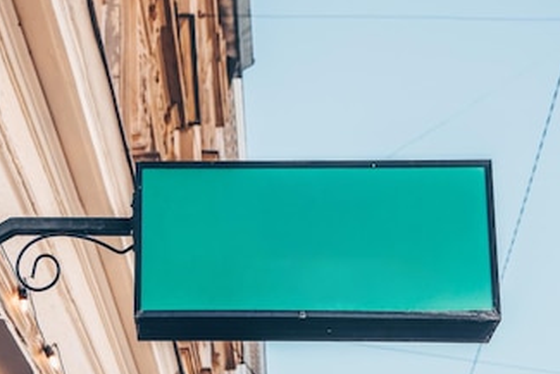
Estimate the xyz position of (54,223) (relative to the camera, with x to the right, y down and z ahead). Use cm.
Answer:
(-58, 9, 400)

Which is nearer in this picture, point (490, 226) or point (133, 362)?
point (490, 226)

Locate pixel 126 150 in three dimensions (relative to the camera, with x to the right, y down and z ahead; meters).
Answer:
(-0.79, -0.19, 8.02)

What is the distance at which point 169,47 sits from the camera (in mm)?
13021

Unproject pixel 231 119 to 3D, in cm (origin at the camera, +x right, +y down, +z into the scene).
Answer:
(-78, -108, 2509)

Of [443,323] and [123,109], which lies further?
[123,109]

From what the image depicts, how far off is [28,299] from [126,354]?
328cm

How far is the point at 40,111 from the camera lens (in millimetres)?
6592

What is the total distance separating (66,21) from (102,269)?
230 centimetres

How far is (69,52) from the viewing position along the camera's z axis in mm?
6398

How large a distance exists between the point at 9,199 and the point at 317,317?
2443 millimetres

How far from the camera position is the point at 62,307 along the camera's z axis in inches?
289

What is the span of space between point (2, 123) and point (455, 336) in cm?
245

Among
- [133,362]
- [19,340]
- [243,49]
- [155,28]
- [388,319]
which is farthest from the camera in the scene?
[243,49]

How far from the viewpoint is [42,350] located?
656 centimetres

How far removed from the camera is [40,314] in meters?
6.68

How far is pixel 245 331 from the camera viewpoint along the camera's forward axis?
13.2ft

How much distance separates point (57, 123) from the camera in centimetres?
684

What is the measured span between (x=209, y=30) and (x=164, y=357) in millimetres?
9583

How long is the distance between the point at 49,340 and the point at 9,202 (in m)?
1.01

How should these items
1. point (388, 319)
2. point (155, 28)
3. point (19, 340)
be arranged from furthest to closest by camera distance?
point (155, 28)
point (19, 340)
point (388, 319)

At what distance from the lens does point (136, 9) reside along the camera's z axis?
1121 centimetres

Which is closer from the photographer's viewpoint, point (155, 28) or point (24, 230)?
point (24, 230)
